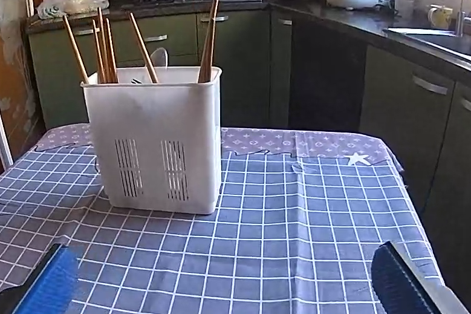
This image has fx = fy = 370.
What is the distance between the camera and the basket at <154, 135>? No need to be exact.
Approx. 38 cm.
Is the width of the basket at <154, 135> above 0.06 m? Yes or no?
Yes.
